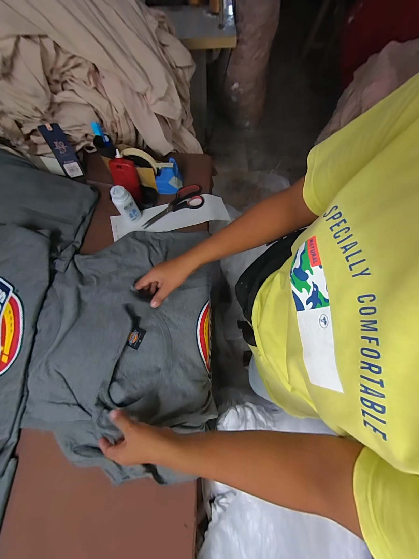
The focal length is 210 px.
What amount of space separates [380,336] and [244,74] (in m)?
1.752

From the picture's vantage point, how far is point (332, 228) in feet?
0.698

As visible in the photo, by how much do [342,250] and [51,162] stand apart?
71.7cm

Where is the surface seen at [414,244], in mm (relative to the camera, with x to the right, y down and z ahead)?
(149, -25, 152)

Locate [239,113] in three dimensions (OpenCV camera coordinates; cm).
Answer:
(21.2, -119.3, 149.4)

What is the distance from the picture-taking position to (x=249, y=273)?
0.479 meters

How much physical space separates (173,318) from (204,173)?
467mm

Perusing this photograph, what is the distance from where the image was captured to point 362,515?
0.598 ft

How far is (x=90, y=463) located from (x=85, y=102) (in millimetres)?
716

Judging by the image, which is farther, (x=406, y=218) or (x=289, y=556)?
(x=289, y=556)

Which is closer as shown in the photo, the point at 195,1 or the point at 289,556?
the point at 289,556

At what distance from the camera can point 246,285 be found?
446 millimetres

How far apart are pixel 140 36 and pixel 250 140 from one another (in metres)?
1.412

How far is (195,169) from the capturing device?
64.6 cm

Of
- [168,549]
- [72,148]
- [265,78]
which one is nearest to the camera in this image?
[72,148]

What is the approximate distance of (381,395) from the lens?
0.505 feet

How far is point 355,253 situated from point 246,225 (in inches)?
8.44

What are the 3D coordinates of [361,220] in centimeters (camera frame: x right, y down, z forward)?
(13.9, -5.4, 19.0)

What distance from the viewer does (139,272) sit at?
0.505 m

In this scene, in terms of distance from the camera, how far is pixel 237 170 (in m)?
1.556

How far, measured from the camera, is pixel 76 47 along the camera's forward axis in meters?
0.374

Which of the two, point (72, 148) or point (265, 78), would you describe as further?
point (265, 78)

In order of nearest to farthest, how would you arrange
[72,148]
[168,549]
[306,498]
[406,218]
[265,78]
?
[406,218] → [306,498] → [72,148] → [168,549] → [265,78]
